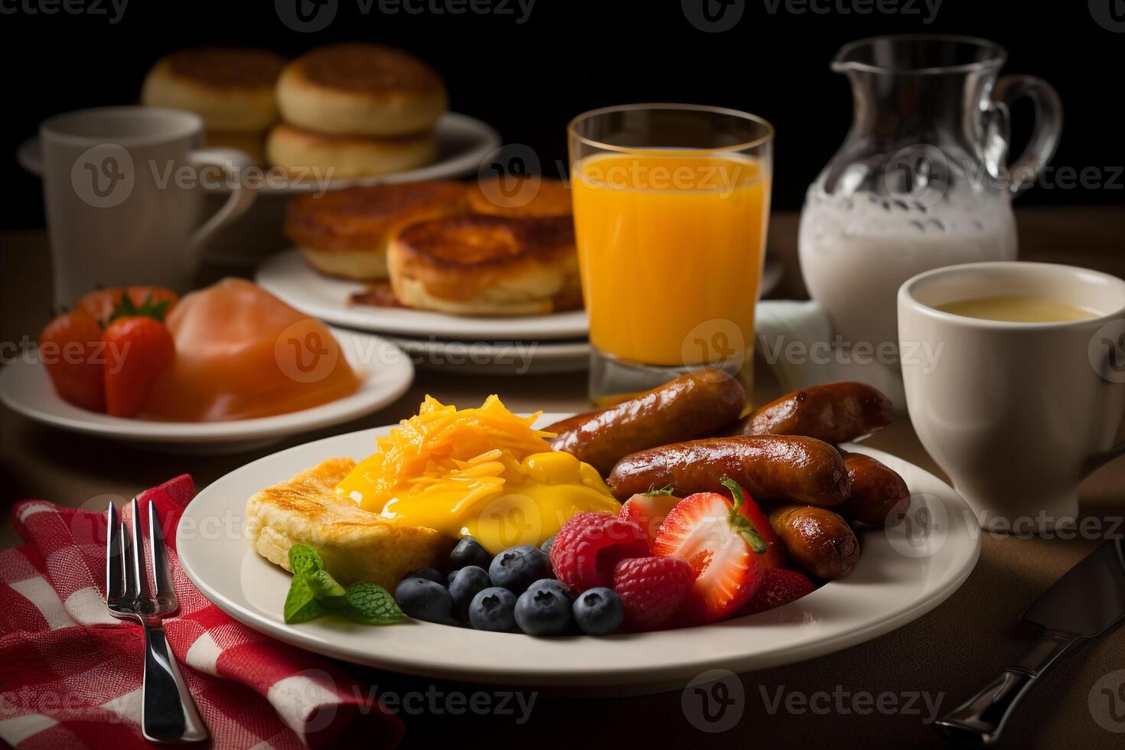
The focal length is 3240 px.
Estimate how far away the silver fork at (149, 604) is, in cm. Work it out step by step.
Endpoints: (115, 505), (169, 745)
Actual size ~ 9.2 cm
Size in pixels = sqrt((169 - 115)**2 + (745 - 505)**2) = 246 px
Distance = focal length * actual size / size in pixels = 3240 * 9.2 / 246 = 121.2 cm
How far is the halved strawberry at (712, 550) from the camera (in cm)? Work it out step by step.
Endpoints: (686, 497), (748, 603)
Actual size ~ 4.5 cm
Size in pixels = sqrt((748 - 686)**2 + (603 - 497)**2) = 123 px
Distance = focal length * actual size / size in pixels = 3240 * 4.5 / 123 = 118.5 cm
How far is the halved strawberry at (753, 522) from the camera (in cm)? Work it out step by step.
Endpoints: (721, 481), (784, 566)
Actual size ~ 4.0 cm
Size in pixels = sqrt((784 - 721)**2 + (566 - 481)**2) = 106 px
Distance = focal length * actual size / size in pixels = 3240 * 4.0 / 106 = 122.3 cm
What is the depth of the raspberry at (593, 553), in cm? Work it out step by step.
Endpoints: (549, 553), (650, 553)
Actual size ~ 3.7 cm
Size in pixels = 650 - 549 = 101 px
Distance = focal length * actual size / size in pixels = 3240 * 3.7 / 101 = 118.7 cm
